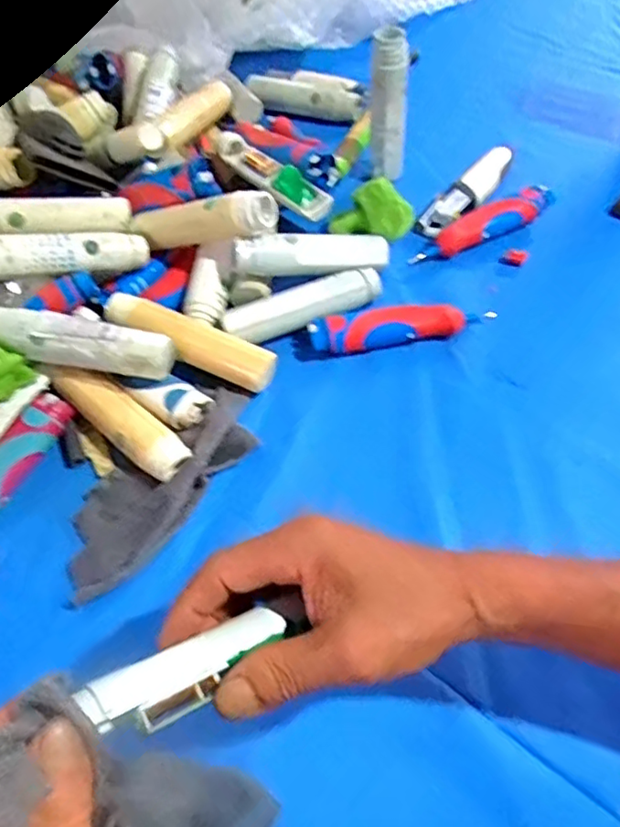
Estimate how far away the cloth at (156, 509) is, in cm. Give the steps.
Edges: (243, 395), (70, 583)
Real size ≈ 18.5 cm
Size in pixels = √((243 − 70)² + (583 − 395)²) = 255 px
Focal length ≈ 610 px
Depth = focal length × real size ÷ size in pixels = 610 × 18.5 ÷ 255 = 44.3 cm
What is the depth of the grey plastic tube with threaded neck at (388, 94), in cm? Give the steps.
Edges: (391, 25), (385, 177)
Real size ≈ 14.6 cm
Size in pixels = √((391 − 385)² + (177 − 25)²) = 152 px
Depth = focal length × real size ÷ size in pixels = 610 × 14.6 ÷ 152 = 58.6 cm
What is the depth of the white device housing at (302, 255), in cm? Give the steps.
Edges: (232, 255), (390, 255)
Real size ≈ 13.6 cm
Size in pixels = 390 − 232 = 158 px
Depth = focal length × real size ÷ size in pixels = 610 × 13.6 ÷ 158 = 52.5 cm
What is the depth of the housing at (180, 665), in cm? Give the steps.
Edges: (85, 715), (287, 625)
Real size ≈ 9.7 cm
Size in pixels = √((287 − 85)² + (715 − 625)²) = 221 px
Depth = focal length × real size ÷ size in pixels = 610 × 9.7 ÷ 221 = 26.8 cm
